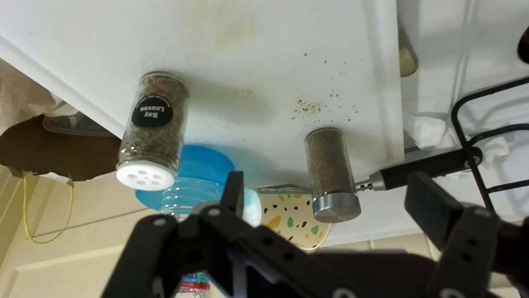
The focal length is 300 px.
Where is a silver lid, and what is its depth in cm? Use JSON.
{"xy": [337, 207], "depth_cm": 27.5}
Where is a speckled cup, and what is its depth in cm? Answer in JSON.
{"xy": [289, 215], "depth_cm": 36.3}
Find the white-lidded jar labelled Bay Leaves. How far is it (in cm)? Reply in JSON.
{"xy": [155, 124], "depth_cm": 21.6}
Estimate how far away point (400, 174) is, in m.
0.382
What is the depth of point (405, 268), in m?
0.089
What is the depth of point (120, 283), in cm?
8.1
